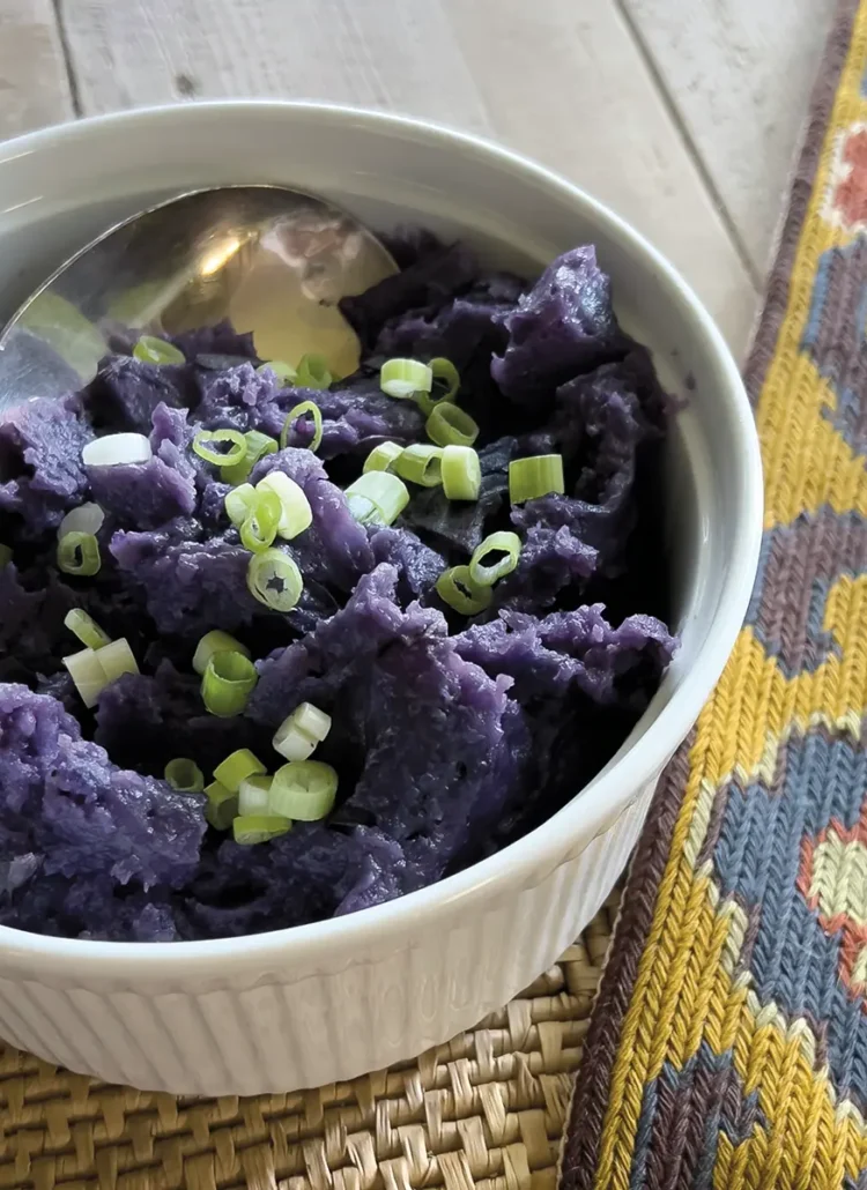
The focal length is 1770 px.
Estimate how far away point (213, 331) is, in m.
0.314
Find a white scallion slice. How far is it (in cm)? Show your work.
Position in the image: (288, 504)
Endpoints: (273, 471), (302, 532)
Apparent size = sqrt((302 - 273)^2 + (532 - 471)^2) = 68 px
Real size: about 1.0 cm
Distance from the camera = focal length * real size / apparent size = 1770 * 1.0 / 68 = 26.0 cm
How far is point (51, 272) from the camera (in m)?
0.315
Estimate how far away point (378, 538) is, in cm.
26.8
